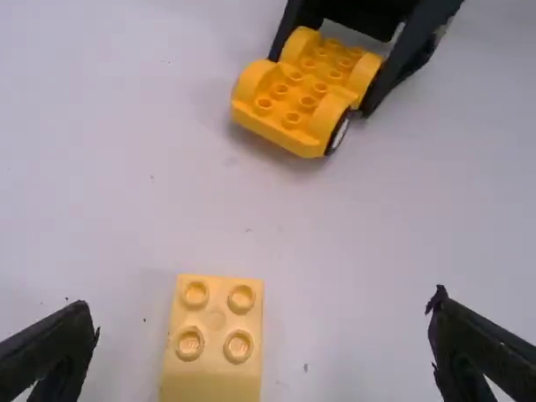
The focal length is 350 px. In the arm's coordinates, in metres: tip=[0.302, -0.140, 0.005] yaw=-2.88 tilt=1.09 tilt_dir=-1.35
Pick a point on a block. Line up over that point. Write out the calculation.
Block: at (210, 387)
Spot straight below the gripper: (256, 341)
Offset right in the picture ≈ -0.015 m
Offset up in the picture ≈ -0.014 m
Picture right, in the arm's axes = (cos(yaw), sin(yaw)) = (cos(-2.88), sin(-2.88)) = (-0.966, -0.259)
Picture up, in the arm's axes = (-sin(yaw), cos(yaw)) = (0.259, -0.966)
Move = offset right × picture right + offset up × picture up = -0.015 × (-0.966, -0.259) + (-0.014) × (0.259, -0.966) = (0.011, 0.017) m
New position = tip + move = (0.302, -0.140) + (0.011, 0.017) = (0.313, -0.123) m
Length of the move = √(0.011² + 0.017²) = 0.02025 m
Lined up before moving (within 0.02 m)? 0.02025 ≥ 0.02, so no
